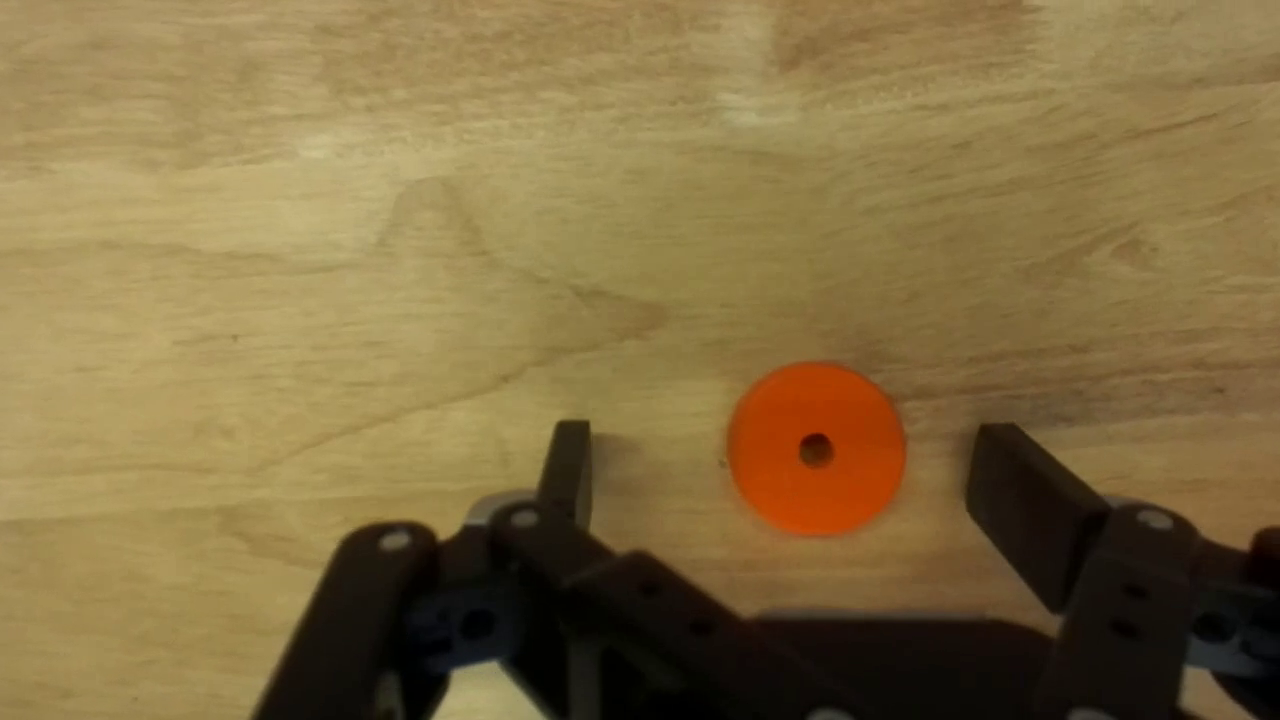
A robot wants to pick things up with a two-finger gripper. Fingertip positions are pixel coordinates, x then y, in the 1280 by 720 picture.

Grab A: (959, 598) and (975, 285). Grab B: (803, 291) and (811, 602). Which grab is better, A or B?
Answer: B

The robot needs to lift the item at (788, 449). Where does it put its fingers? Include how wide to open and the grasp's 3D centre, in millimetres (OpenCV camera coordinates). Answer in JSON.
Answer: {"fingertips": [[727, 551], [895, 338]], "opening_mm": 59, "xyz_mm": [37, 18, 161]}

